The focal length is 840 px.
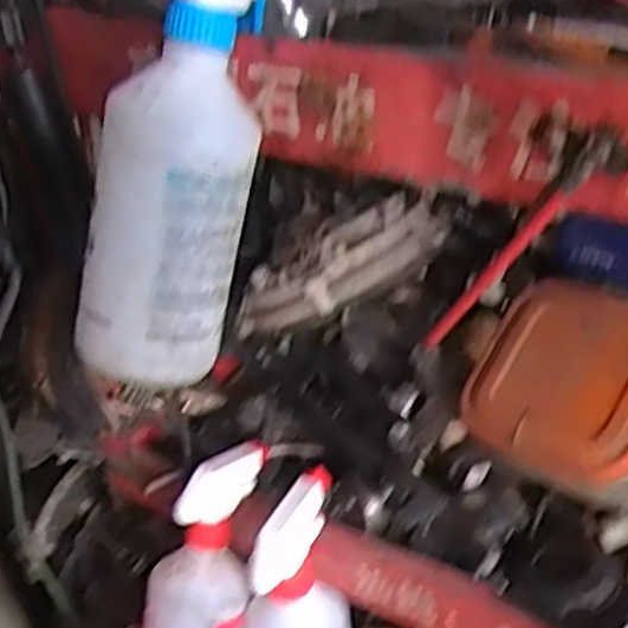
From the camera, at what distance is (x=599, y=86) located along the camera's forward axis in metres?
0.319

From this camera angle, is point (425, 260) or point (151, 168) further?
point (425, 260)

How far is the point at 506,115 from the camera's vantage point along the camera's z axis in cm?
34.6

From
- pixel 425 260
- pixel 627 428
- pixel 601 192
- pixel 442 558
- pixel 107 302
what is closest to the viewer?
pixel 601 192

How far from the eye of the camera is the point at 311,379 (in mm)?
700

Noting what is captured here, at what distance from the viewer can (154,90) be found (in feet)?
1.208

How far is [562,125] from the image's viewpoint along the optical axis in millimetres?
333

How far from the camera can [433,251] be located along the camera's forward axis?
652mm

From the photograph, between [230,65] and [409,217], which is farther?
[409,217]

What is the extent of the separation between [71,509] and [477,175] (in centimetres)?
47.8

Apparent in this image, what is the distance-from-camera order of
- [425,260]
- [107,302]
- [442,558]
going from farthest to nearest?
[425,260] > [442,558] > [107,302]

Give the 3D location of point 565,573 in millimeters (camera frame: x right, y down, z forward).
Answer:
(149, 153, 487)

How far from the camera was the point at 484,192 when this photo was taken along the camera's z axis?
0.370m

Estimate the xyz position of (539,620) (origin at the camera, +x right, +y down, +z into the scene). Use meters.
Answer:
(0.135, 0.182, 0.490)

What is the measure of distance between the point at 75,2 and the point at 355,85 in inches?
6.89

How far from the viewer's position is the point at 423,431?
1.851 ft

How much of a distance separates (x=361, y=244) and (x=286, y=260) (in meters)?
0.065

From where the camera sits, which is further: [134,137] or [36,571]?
[36,571]

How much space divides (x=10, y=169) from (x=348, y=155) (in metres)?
0.245

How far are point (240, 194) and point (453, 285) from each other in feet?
0.959

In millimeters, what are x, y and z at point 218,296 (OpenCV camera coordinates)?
(-46, -8, 407)

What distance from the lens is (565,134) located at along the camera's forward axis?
13.18 inches

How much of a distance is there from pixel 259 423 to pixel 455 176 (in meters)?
0.315
